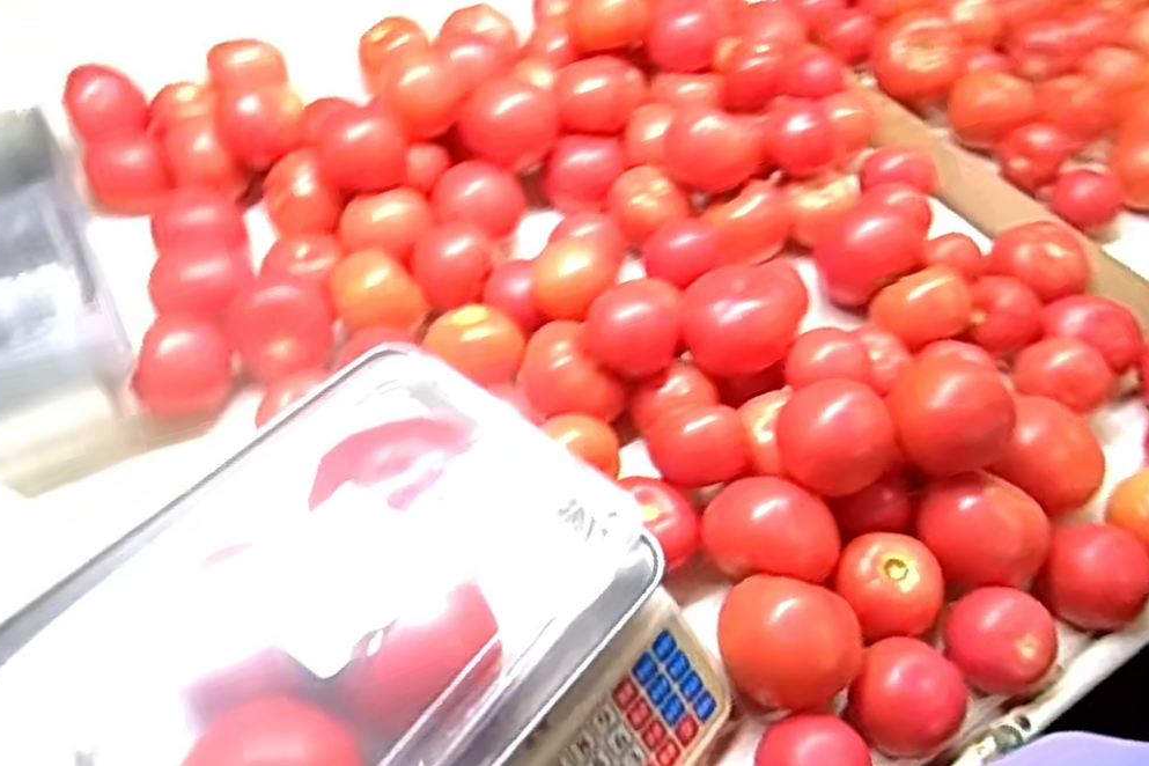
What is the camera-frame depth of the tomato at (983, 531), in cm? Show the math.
Edges: (914, 529), (1052, 529)
True size across the line of sight ≈ 9.3 cm
Size in pixels = 1052 − 914 = 138 px
Focal length ≈ 870 px
Depth = focal length × true size / size in pixels = 870 × 9.3 / 138 = 58.6 cm
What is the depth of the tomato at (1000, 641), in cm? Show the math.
Edges: (943, 640), (1058, 640)
True size across the line of sight ≈ 7.3 cm
Size in pixels = 1058 − 943 = 115 px
Depth = focal length × true size / size in pixels = 870 × 7.3 / 115 = 55.2 cm
